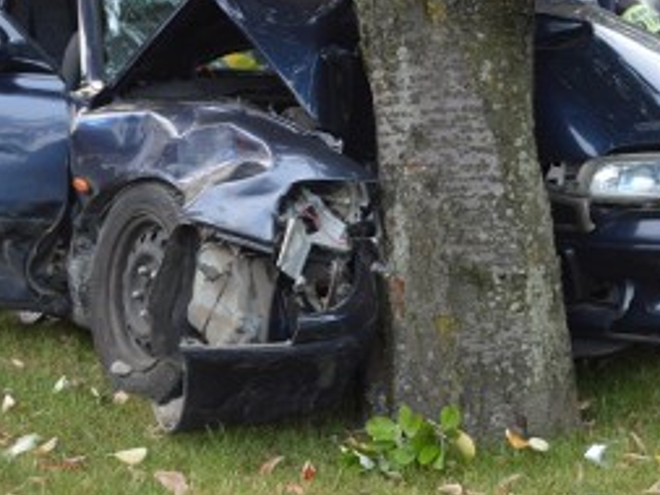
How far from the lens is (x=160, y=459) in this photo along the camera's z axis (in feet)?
18.0

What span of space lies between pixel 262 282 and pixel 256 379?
1.08ft

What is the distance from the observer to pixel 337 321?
532 cm

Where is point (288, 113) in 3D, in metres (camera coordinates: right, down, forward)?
(-0.13, -0.42, 6.06)

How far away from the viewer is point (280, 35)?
563cm

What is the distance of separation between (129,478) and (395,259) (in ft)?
3.05

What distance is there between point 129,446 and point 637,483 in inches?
57.9

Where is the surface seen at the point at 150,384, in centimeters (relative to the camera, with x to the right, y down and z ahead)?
(-53, 41, 586)

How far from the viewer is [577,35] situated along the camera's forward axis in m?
6.01

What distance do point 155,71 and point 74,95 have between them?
300mm

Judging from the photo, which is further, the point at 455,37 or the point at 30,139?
the point at 30,139

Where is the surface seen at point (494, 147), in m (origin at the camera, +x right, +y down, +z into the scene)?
(0.45, -0.27, 5.27)

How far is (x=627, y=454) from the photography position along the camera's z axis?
536 centimetres

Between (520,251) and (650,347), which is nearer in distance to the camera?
(520,251)

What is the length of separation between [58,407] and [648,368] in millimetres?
1875

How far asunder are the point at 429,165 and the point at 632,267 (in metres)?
0.71

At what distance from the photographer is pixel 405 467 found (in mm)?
5283

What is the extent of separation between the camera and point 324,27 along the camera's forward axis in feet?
18.6

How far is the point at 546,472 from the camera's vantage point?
5214mm

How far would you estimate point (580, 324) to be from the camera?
5.66 meters
